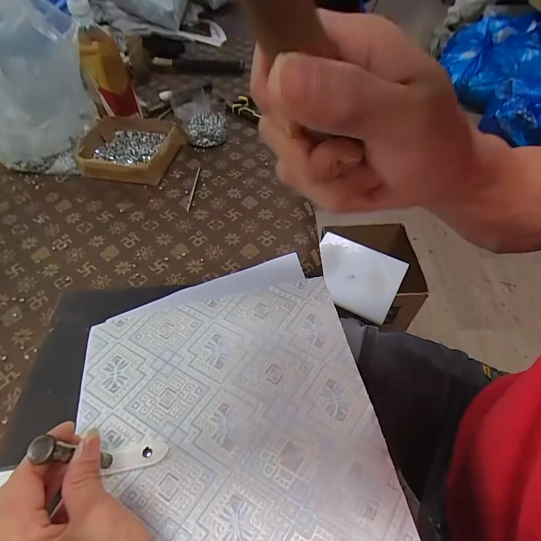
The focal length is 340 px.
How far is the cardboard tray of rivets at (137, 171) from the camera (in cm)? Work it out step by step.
Edge pixels: (80, 143), (176, 155)
Actual size ≈ 15.8 cm
Size in pixels = √((176 - 80)² + (155 - 143)²) = 97 px
Distance from the camera = focal length × actual size / size in pixels = 340 × 15.8 / 97 = 55.4 cm
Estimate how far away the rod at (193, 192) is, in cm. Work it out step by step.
Edge pixels: (200, 166), (187, 212)
Actual size ≈ 7.3 cm
Size in pixels = √((200 - 187)² + (212 - 166)²) = 48 px
Distance from the camera = focal length × actual size / size in pixels = 340 × 7.3 / 48 = 51.7 cm
